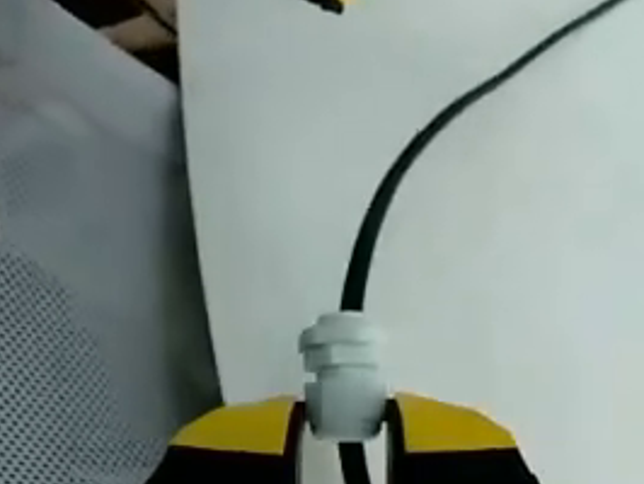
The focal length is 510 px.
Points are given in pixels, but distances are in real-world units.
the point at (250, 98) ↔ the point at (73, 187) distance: 5.0 inches
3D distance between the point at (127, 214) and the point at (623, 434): 10.9 inches
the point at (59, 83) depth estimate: 10.0 inches
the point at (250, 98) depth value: 12.3 inches
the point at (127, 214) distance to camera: 10.8 inches
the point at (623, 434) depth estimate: 7.4 inches
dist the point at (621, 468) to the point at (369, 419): 5.8 inches
